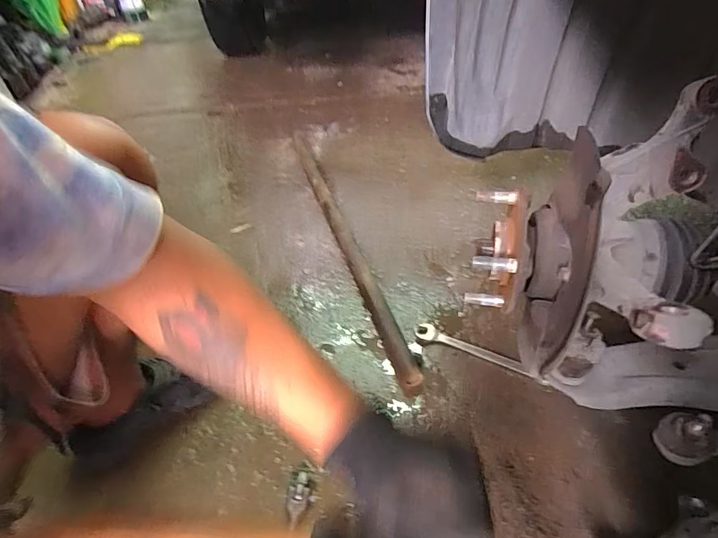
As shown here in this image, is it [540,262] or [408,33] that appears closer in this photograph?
[540,262]

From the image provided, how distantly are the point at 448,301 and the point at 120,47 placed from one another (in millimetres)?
2213

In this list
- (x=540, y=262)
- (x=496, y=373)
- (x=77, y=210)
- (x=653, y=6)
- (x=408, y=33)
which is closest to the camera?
(x=77, y=210)

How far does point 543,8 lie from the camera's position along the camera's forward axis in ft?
1.719

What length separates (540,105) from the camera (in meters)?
0.610

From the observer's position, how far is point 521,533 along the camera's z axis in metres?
0.524

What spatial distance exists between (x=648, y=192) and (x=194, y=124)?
4.814 ft

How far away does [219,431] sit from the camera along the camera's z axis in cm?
65.2

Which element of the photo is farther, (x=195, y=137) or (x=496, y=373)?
(x=195, y=137)

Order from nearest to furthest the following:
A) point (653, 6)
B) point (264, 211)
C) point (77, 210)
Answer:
point (77, 210), point (653, 6), point (264, 211)

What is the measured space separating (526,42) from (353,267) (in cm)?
48.7

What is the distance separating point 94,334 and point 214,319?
0.232 metres

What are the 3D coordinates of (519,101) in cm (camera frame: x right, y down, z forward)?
(22.8, -23.9, 61.3)

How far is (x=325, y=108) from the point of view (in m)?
1.527

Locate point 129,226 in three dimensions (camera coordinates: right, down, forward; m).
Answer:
(-0.127, -0.024, 0.240)

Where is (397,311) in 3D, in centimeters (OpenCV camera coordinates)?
(7.2, 7.9, 79.9)

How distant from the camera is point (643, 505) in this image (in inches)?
20.56

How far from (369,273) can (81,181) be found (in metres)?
0.632

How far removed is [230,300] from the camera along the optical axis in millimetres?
300

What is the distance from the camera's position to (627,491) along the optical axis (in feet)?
1.772

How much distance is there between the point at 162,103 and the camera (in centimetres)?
166.1

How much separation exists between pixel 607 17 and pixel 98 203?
586 millimetres

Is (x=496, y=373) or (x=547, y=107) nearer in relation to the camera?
(x=547, y=107)
